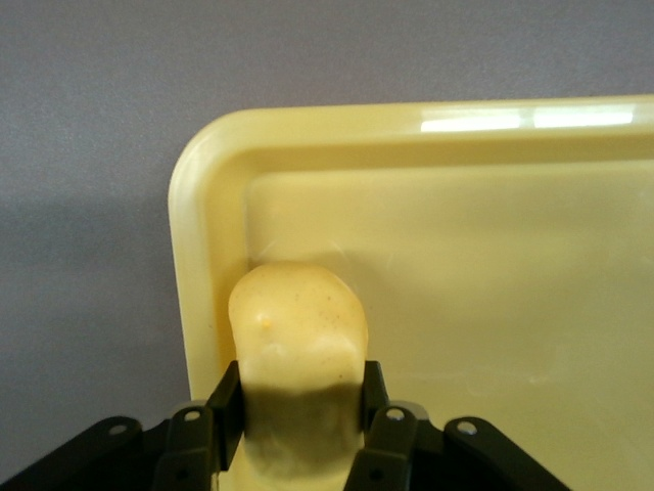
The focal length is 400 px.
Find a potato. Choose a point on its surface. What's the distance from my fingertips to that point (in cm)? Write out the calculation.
Where the fingertips would meet: pixel (305, 399), depth ≈ 16.4 cm
Potato: pixel (298, 338), depth ≈ 13.1 cm
Forward = object depth - fingertip depth = 13.1 - 16.4 = -3.3 cm
Right of the fingertips ≈ 0.0 cm
Down from the fingertips ≈ -3.3 cm
Straight-line distance = sqrt(forward^2 + right^2 + down^2) = sqrt((-3.3)^2 + 0.0^2 + (-3.3)^2) = 4.7 cm
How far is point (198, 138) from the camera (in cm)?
16.5
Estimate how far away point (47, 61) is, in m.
0.179
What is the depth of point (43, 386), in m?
0.208
